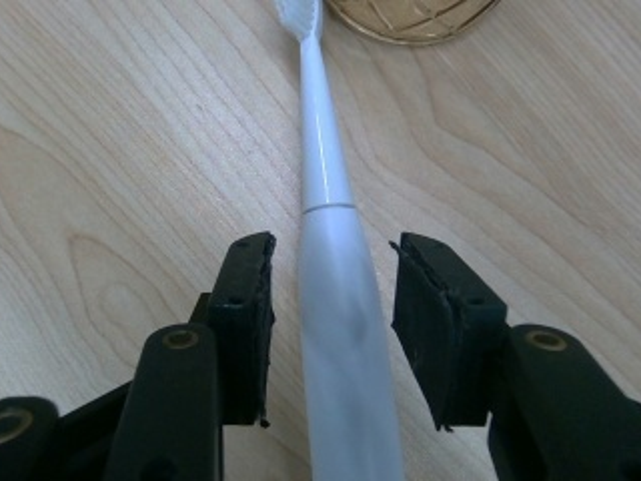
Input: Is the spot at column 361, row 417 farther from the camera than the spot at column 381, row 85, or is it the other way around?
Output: the spot at column 381, row 85
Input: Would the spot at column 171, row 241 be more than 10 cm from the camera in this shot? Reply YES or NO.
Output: YES
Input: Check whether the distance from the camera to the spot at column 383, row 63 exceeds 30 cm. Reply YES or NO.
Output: NO
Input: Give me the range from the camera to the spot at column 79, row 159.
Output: 14.0 cm
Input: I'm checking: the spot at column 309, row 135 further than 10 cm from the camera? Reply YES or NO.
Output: YES
